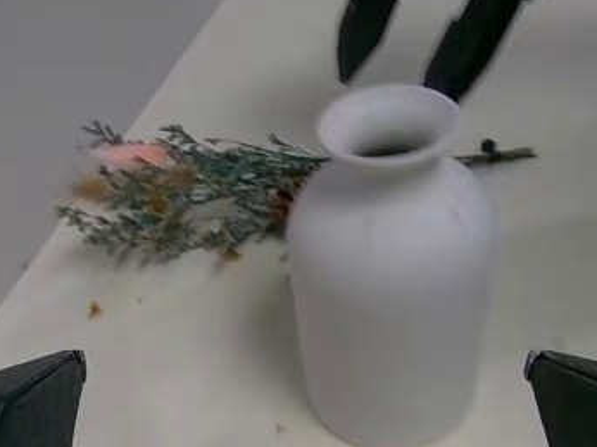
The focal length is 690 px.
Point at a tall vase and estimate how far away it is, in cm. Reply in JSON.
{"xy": [394, 226], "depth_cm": 21.5}
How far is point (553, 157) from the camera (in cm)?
38.3
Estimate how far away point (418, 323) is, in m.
0.236
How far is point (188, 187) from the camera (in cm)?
37.4
